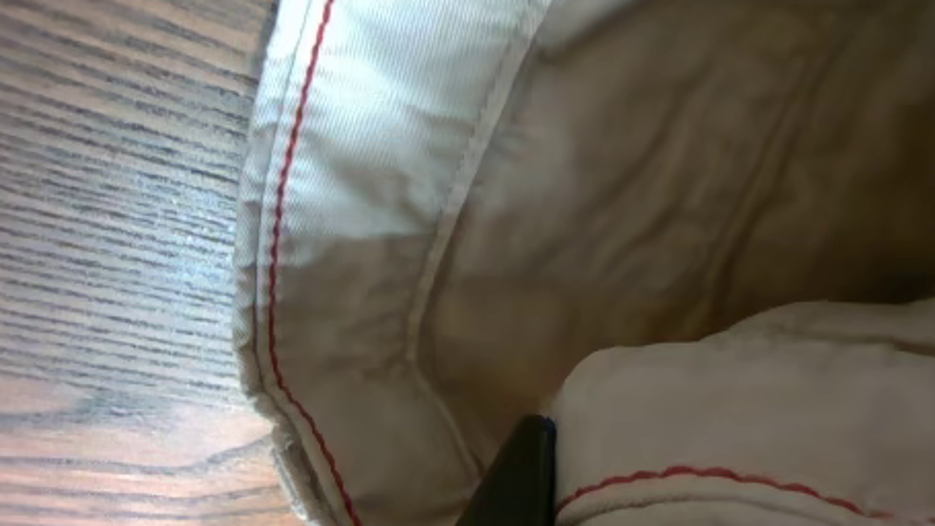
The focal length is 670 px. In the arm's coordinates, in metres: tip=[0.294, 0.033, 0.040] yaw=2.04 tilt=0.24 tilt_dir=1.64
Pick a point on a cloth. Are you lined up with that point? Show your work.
Cloth: at (804, 77)
Going straight down, the gripper lands at: (509, 248)
Error right in the image: about 0.058 m
Error up in the image: about 0.033 m
Image right, in the arm's axes = (cos(yaw), sin(yaw)) = (cos(2.04), sin(2.04)) = (-0.452, 0.892)
Image up, in the arm's axes = (-sin(yaw), cos(yaw)) = (-0.892, -0.452)
Move = error right * image right + error up * image up = 0.058 * (-0.452, 0.892) + 0.033 * (-0.892, -0.452) = (-0.056, 0.037) m
New position = tip + move = (0.294, 0.033) + (-0.056, 0.037) = (0.238, 0.070) m
Distance to move = sqrt((-0.056)^2 + 0.037^2) = 0.067 m
Lined up (within 0.02 m)? 0.067 >= 0.02, so no
